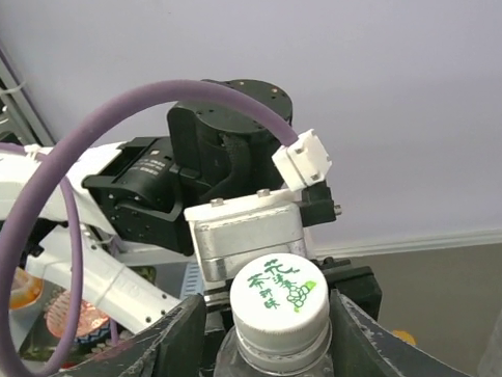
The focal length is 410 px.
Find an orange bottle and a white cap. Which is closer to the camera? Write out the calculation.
Orange bottle: at (26, 287), depth ≈ 74.5 cm
White cap: at (280, 306), depth ≈ 11.6 cm
Depths: 11.6 < 74.5
Answer: white cap
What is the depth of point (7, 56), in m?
0.569
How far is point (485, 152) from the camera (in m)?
0.667
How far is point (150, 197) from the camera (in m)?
0.282
